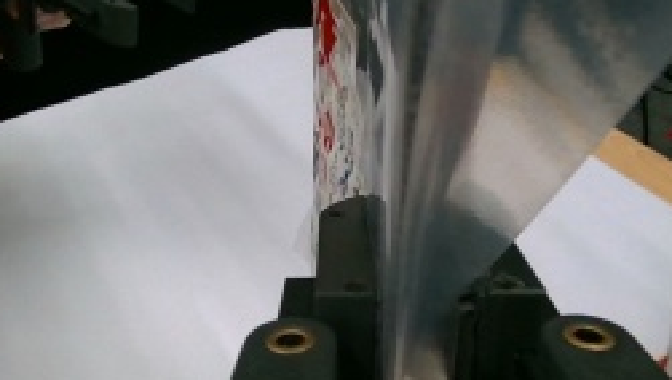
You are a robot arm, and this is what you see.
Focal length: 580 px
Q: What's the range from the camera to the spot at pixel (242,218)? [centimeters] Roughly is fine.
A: 48 centimetres
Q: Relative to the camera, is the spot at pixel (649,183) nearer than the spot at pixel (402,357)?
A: no
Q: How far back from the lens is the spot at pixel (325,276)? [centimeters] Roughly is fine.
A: 8 centimetres
